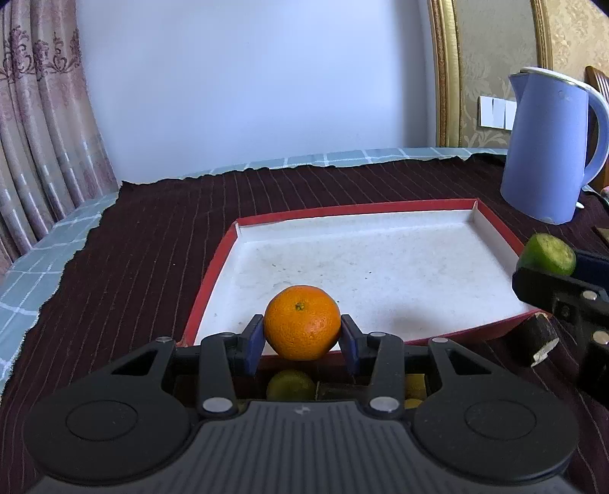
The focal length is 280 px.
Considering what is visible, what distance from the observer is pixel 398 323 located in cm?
22.5

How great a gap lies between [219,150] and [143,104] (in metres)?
0.353

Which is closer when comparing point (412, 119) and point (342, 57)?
point (342, 57)

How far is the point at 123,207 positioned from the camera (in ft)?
1.740

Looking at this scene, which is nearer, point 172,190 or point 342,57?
point 172,190

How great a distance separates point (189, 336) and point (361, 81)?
0.802 metres

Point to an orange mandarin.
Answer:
[302,322]

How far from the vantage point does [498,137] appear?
0.633m

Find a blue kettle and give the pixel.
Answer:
(548, 148)

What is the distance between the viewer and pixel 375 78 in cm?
69.8

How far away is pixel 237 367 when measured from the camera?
9.8cm

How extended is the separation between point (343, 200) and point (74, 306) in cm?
41.6

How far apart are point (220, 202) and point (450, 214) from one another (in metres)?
0.358

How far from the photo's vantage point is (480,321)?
0.209 metres

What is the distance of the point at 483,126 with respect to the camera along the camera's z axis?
62.4 cm

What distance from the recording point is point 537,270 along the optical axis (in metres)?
0.101

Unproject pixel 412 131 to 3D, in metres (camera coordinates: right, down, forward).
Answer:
(0.341, -0.374, 0.777)

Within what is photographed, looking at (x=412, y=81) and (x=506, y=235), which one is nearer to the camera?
(x=506, y=235)

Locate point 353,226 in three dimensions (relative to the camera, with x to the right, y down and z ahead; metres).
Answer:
(0.062, -0.031, 0.337)

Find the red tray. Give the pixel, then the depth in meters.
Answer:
(213, 283), 0.262 meters
